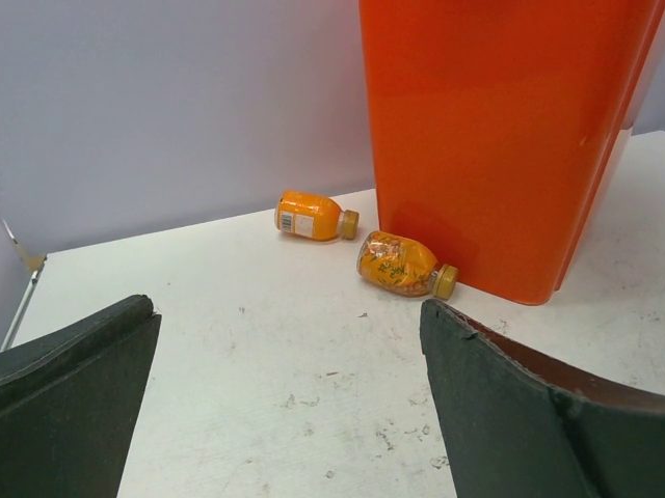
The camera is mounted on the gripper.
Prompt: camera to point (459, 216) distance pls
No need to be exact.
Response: It's roughly 0.52 meters from the lens.

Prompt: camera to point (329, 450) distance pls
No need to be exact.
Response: It's roughly 0.42 meters from the lens.

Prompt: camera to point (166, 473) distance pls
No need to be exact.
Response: It's roughly 0.41 meters from the lens.

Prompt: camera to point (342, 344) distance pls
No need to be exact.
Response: It's roughly 0.52 meters from the lens.

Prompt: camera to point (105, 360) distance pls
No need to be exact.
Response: It's roughly 0.11 meters from the lens.

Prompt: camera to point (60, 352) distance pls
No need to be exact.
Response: It's roughly 0.09 meters from the lens.

